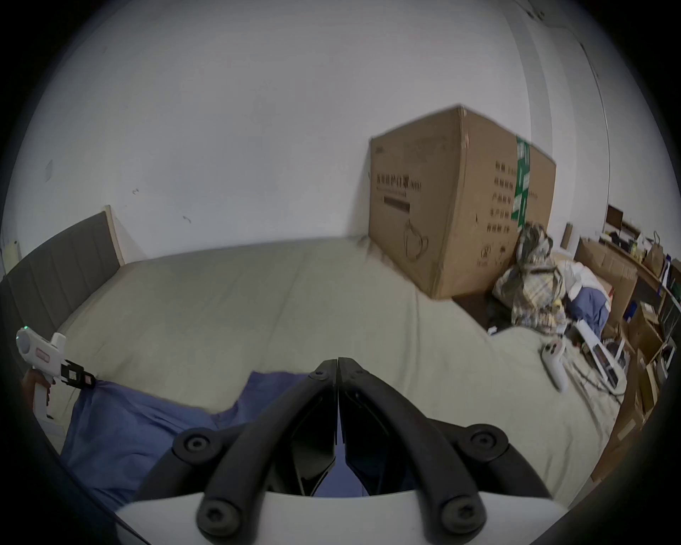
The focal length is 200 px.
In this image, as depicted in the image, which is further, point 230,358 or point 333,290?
point 333,290

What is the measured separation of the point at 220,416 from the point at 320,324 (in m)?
0.270

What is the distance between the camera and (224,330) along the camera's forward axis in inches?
15.31

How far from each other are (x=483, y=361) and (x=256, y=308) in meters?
0.520

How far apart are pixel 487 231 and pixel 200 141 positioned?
1169 millimetres

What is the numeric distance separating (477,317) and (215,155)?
1159 millimetres

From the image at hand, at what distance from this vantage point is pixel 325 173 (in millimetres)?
858

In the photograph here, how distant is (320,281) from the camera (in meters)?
0.589

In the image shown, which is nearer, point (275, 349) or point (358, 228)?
point (275, 349)

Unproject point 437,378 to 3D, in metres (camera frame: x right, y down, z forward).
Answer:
(0.165, 0.181, 0.290)

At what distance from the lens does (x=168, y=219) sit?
2.521ft

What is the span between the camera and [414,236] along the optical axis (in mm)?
577

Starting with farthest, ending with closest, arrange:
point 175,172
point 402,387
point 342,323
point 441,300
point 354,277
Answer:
point 175,172
point 354,277
point 441,300
point 342,323
point 402,387

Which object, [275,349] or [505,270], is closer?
[275,349]

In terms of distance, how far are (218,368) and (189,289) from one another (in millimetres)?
370

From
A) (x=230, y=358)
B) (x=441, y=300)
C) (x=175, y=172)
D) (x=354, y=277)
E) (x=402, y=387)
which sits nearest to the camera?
(x=402, y=387)

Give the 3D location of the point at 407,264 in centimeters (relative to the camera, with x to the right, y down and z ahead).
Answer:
(21.7, -2.8, 63.7)

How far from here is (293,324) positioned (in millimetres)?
419

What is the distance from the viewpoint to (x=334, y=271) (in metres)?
0.650

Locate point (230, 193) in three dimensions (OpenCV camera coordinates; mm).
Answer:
(-514, -370, 806)

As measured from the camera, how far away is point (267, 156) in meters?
0.769

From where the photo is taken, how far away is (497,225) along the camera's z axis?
1.393 feet

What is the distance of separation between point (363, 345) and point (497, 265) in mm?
474
